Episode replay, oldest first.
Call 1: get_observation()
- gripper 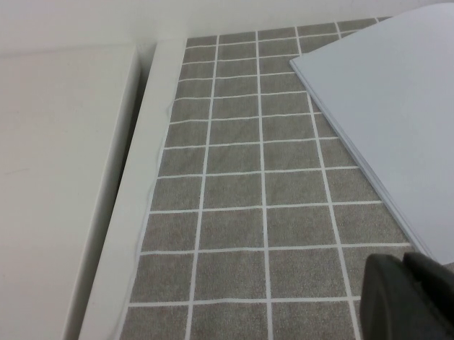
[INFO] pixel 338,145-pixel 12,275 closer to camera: pixel 12,275
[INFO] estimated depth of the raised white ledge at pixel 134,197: 35.0 centimeters
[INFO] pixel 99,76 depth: 49.9 centimeters
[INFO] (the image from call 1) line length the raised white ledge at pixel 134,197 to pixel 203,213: 6.1 centimeters
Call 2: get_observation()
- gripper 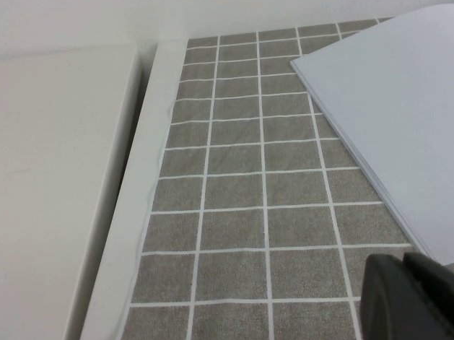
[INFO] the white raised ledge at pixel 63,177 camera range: 38.0 centimeters
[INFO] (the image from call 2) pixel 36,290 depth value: 29.8 centimeters
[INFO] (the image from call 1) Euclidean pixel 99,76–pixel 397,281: 46.4 centimeters
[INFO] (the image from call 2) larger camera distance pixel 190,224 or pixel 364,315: pixel 190,224
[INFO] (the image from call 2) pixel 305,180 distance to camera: 34.4 centimeters
